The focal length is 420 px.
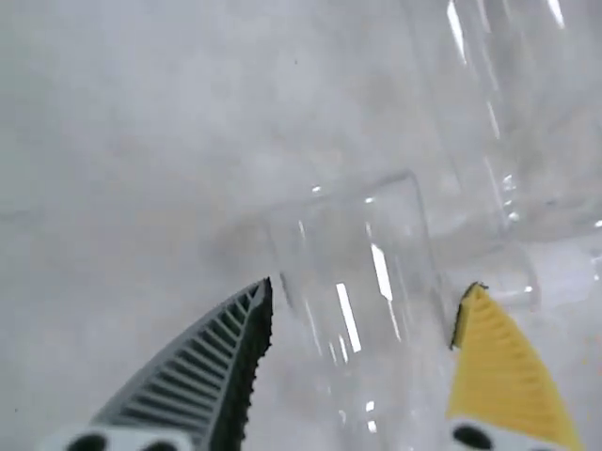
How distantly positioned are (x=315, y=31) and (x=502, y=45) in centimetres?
5.6

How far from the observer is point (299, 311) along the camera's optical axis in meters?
0.144

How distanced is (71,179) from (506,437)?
0.136 metres

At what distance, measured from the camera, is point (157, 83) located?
0.131m

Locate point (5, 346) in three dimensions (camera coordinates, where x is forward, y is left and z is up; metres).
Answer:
(0.147, 0.103, -0.041)

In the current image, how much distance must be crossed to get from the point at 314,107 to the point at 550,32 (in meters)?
0.074

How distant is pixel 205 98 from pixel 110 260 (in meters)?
0.062

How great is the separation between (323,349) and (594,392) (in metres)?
0.096

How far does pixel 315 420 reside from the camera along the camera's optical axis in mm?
150

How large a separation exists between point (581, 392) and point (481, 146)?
3.68 inches

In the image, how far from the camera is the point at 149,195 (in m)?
0.137

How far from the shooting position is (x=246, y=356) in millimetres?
102

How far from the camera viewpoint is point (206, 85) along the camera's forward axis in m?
0.131

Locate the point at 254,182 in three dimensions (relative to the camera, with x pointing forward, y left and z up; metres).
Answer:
(0.136, 0.015, 0.014)

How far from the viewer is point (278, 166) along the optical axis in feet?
0.443

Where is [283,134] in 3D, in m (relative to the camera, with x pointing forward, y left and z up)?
(0.133, 0.006, 0.029)

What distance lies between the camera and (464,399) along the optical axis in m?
0.085

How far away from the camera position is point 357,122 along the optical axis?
0.132m
